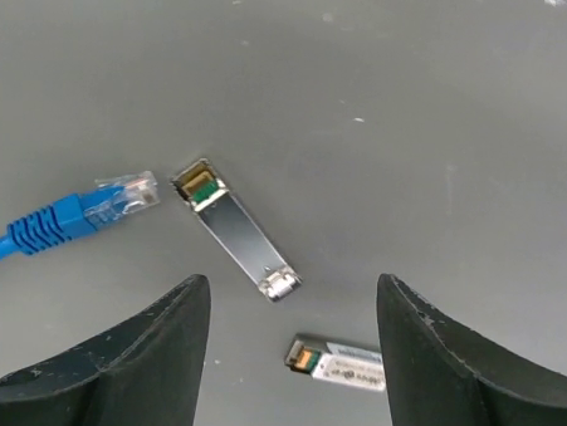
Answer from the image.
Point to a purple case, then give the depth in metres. I can't see the purple case here.
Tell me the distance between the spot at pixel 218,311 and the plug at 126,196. about 0.057 metres
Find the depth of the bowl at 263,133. I can't spot any bowl.
